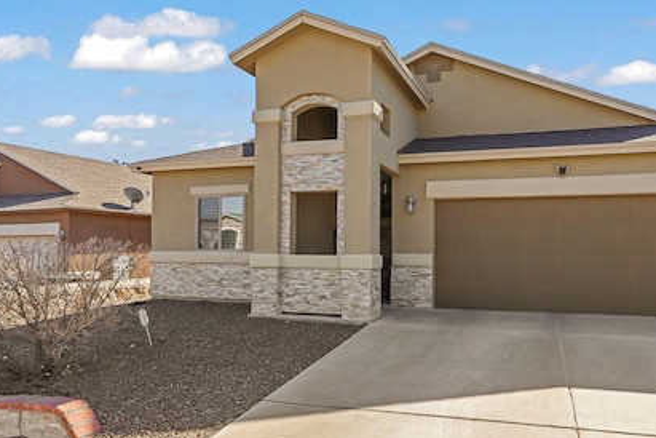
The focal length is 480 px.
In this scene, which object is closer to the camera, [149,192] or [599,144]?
[599,144]

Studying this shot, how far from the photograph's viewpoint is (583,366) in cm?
646

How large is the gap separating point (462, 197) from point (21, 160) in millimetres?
21932

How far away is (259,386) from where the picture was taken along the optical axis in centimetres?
653

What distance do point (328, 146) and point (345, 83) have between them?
1.39 m

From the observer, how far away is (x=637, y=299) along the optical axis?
383 inches

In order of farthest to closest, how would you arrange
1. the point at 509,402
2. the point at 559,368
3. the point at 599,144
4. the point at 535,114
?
the point at 535,114
the point at 599,144
the point at 559,368
the point at 509,402

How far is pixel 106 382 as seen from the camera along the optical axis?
22.2ft

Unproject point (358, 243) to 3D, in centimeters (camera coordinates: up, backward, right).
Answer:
(-53, -1024, 68)

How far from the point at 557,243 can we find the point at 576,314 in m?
1.65

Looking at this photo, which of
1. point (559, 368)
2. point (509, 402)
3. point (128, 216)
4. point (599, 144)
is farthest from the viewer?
point (128, 216)

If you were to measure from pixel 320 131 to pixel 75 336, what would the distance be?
751cm

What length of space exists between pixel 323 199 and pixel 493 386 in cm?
810

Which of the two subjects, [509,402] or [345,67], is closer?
[509,402]

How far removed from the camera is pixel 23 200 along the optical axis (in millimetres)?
23747

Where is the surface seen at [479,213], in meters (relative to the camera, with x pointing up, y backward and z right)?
(0.14, -11.24, 3.68)

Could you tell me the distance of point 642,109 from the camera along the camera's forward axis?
11852 millimetres

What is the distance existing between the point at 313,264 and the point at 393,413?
556 centimetres

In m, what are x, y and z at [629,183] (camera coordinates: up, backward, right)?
(0.81, -9.79, 6.64)

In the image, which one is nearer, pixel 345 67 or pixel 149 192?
pixel 345 67

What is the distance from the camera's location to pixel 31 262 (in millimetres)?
7180

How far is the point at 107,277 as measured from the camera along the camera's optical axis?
8239mm

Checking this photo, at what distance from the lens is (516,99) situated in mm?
13324
